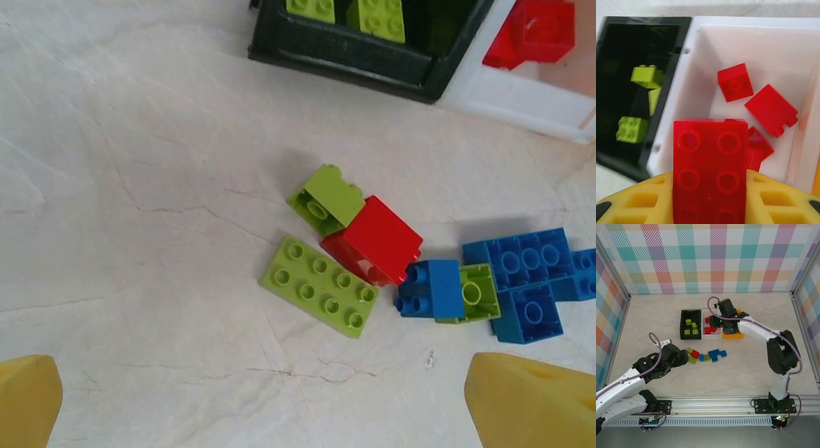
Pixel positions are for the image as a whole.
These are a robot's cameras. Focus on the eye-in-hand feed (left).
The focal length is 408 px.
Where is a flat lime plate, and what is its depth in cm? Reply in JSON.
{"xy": [318, 285], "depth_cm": 22.5}
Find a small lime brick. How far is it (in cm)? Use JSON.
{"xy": [326, 195], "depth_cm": 21.4}
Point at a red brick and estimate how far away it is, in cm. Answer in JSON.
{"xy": [373, 239], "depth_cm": 21.5}
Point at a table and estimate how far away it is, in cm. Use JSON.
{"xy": [89, 179], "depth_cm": 21.7}
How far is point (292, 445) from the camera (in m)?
0.21
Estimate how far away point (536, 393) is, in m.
0.07
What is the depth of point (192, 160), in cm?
23.2
